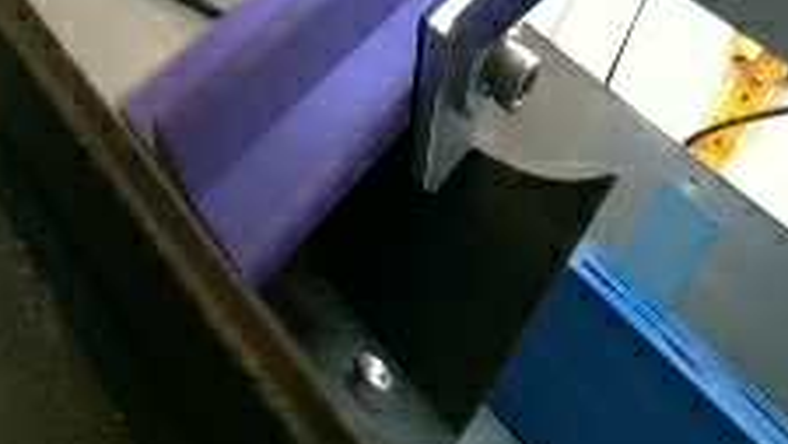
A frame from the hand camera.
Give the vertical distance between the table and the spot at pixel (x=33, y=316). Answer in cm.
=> 0
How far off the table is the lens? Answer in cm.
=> 7
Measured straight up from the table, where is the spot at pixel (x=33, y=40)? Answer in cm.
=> 4
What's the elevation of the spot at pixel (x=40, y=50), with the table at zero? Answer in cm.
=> 4
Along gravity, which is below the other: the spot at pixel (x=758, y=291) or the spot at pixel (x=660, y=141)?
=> spot at pixel (x=758, y=291)
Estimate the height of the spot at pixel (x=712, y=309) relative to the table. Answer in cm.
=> 7
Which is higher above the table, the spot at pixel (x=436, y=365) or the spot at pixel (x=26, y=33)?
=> spot at pixel (x=26, y=33)
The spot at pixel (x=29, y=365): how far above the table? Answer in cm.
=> 0
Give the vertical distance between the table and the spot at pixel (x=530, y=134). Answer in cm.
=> 7
